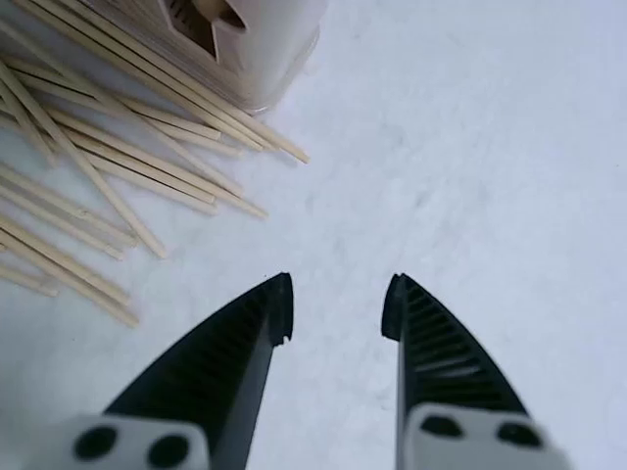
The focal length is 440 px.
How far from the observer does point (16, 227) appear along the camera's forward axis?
23.4 cm

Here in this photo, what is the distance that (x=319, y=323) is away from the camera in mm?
268

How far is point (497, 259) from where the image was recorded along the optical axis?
0.285 meters

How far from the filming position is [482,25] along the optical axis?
0.900 ft

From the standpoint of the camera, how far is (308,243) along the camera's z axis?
10.37 inches

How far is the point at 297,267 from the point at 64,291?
0.128m

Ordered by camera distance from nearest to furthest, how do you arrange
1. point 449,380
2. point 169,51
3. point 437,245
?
point 449,380, point 169,51, point 437,245

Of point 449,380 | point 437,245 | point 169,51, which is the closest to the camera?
point 449,380

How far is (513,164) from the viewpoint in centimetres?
28.3

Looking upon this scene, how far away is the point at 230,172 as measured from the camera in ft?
0.832

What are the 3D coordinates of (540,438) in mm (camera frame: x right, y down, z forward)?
(39, 35, 75)

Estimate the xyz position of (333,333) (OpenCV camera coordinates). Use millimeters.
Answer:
(15, 64, 269)

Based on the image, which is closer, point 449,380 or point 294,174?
point 449,380

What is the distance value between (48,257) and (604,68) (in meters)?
0.357

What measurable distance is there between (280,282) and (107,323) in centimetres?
15.7

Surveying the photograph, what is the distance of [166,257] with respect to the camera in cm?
25.0

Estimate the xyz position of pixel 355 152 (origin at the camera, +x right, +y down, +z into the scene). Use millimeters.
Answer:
(28, -45, 265)

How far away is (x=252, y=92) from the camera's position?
0.216m

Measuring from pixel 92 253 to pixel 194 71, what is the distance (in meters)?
0.113

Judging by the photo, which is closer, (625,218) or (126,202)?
(126,202)

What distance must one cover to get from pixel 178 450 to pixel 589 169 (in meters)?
0.309

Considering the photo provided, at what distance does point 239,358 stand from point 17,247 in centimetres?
19.4
